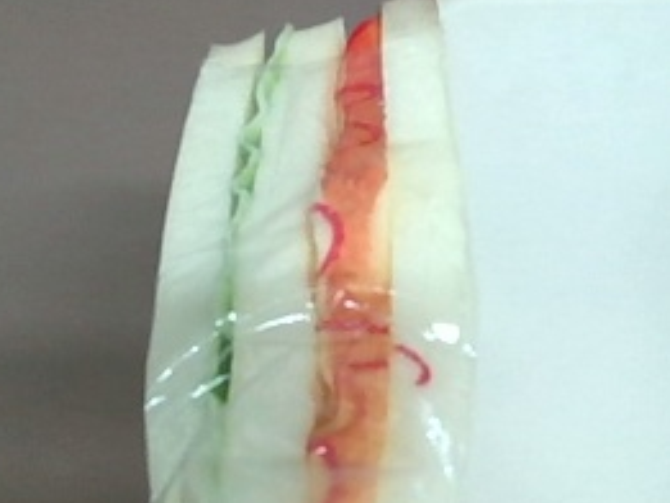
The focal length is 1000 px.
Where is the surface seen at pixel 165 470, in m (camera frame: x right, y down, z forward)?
(-0.024, 0.031, 0.141)

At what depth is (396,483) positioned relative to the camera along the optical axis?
0.133m

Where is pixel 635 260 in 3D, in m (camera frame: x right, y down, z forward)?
(0.120, 0.004, 0.393)

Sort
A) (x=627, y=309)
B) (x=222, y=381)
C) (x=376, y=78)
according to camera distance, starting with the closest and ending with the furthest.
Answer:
(x=222, y=381) < (x=376, y=78) < (x=627, y=309)

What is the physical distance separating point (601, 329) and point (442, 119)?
246mm

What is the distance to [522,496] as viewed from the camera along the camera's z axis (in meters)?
0.397

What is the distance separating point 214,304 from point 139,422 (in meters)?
0.268

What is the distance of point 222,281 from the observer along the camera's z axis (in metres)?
0.159

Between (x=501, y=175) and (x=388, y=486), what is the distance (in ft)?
0.901

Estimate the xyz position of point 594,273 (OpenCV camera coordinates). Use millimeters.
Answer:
(104, 9, 394)

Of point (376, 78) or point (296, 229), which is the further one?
point (376, 78)

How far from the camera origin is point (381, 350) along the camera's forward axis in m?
0.144

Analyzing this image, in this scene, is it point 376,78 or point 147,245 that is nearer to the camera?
point 376,78

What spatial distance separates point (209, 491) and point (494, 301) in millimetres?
271

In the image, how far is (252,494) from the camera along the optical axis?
13.3 centimetres

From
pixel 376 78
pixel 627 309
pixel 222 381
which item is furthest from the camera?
pixel 627 309

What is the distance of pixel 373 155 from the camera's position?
0.167 metres

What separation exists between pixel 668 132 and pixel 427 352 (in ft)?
0.922

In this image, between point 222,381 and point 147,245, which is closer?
point 222,381

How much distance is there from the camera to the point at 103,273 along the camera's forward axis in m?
0.407

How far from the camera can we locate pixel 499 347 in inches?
15.57

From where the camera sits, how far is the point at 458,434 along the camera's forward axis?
0.139m

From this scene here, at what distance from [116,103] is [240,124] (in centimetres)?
23.5
